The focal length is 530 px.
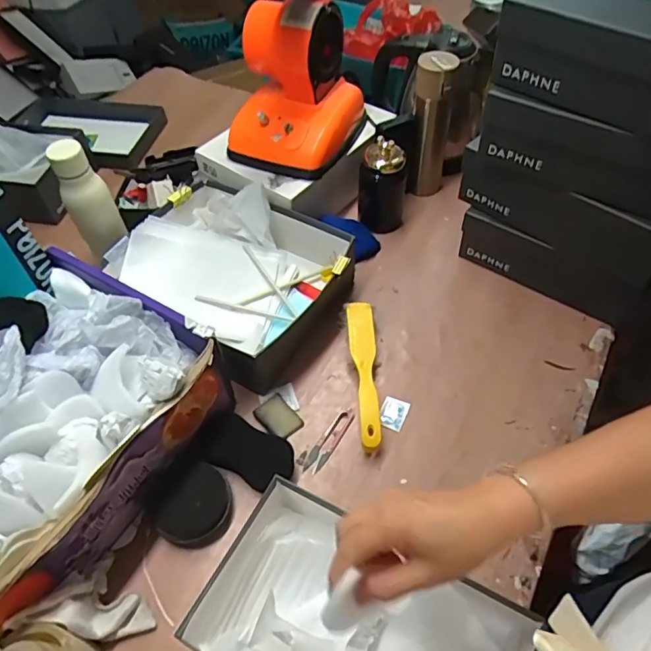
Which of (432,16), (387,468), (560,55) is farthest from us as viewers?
(432,16)

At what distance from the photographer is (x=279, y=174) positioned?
83.3cm

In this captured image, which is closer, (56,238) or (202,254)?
(202,254)

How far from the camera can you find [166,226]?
82.0 cm

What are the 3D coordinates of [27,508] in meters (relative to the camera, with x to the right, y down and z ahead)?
(-0.288, 0.177, 0.508)

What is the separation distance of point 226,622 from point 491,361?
472 mm

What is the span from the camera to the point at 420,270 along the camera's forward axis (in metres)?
0.859

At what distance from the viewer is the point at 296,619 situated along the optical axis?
557mm

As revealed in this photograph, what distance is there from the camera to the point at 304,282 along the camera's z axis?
0.825 metres

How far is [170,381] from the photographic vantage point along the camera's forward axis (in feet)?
1.848

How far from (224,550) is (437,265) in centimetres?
53.4

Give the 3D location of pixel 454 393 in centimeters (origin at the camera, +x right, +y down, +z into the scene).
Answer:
(17.7, 9.2, 71.7)

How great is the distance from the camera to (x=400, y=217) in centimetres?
92.0

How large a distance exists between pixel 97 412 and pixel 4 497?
0.374 ft

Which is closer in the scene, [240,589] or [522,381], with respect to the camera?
[240,589]

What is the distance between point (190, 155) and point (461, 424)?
2.144ft

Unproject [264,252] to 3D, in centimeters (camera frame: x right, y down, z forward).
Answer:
(-9.6, -11.4, 82.4)

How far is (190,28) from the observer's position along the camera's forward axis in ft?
7.917

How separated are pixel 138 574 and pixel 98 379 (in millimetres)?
227

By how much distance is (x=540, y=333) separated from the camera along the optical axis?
2.538 ft

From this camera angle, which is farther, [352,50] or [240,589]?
[352,50]

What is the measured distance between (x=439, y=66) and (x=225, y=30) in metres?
2.025

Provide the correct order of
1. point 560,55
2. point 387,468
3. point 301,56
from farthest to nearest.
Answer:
point 301,56
point 387,468
point 560,55
